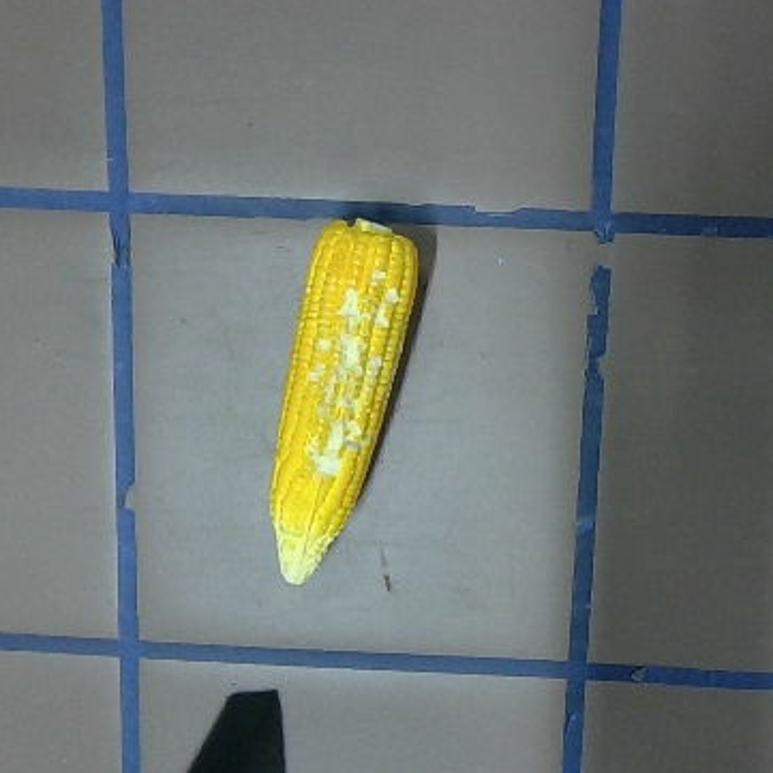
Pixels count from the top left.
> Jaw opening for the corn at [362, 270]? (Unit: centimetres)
around 4.8 cm
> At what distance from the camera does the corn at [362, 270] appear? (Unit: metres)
around 0.453 m
